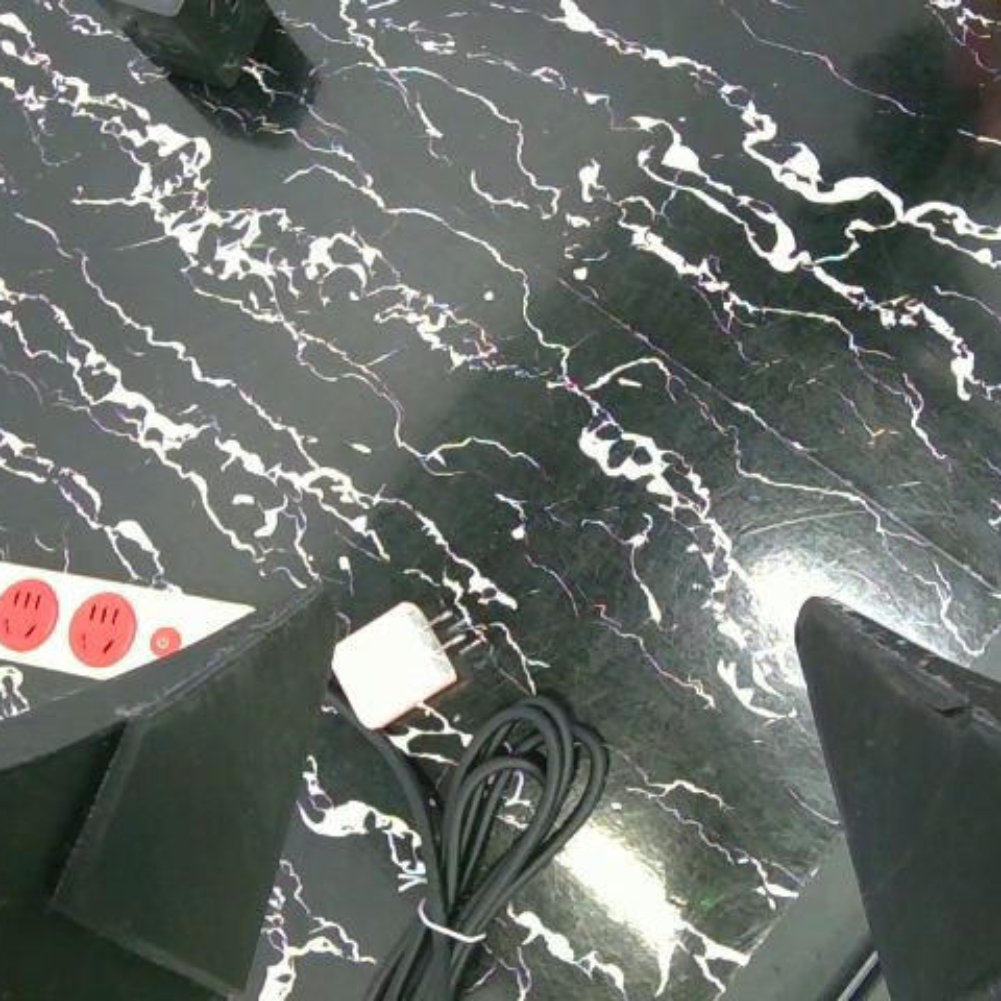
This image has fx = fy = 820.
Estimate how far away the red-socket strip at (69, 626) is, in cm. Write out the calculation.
Physical size ≈ 4.5 cm
Edge pixels: (62, 669), (79, 577)
Size in the image = √((79 - 62)² + (669 - 577)²) = 94 px
Distance = focal length × physical size / size in the image = 820 × 4.5 / 94 = 39.3 cm
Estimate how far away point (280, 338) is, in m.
0.438
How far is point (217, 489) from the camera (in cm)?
42.6
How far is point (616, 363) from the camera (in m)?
0.402
